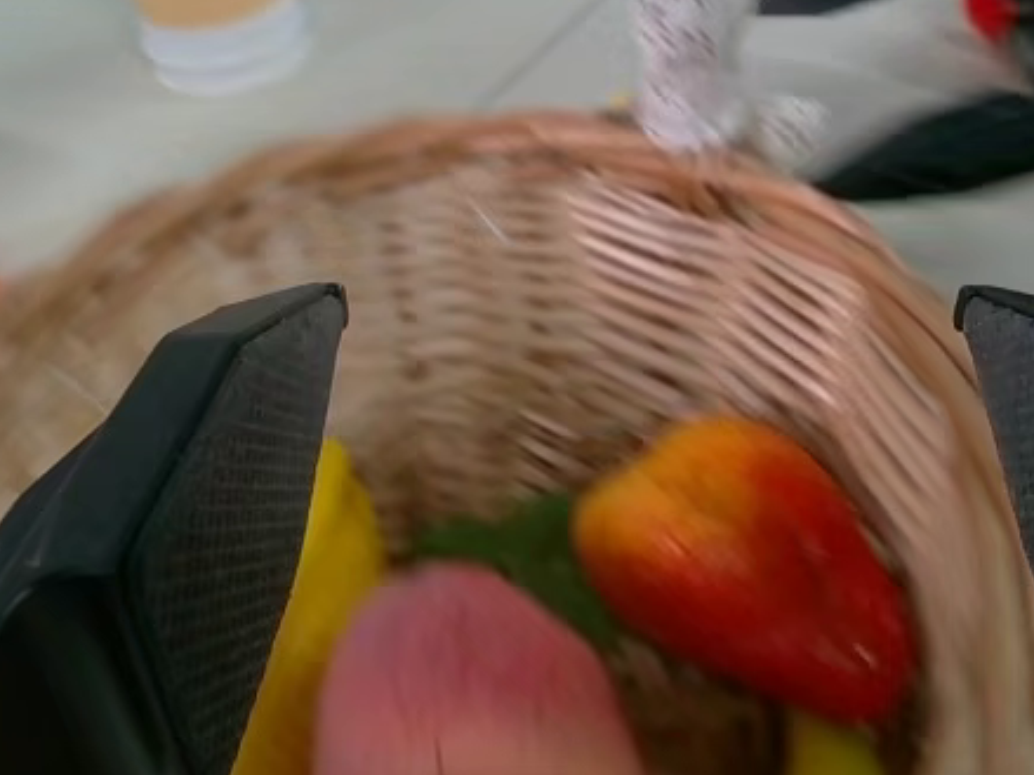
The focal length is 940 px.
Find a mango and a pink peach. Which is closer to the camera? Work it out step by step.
Mango: at (757, 566), depth ≈ 17.7 cm
Pink peach: at (476, 698), depth ≈ 15.1 cm
Compare the depths: 15.1 < 17.7
Closer: pink peach
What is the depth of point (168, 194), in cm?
19.6
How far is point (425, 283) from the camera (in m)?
0.235
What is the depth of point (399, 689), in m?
0.155
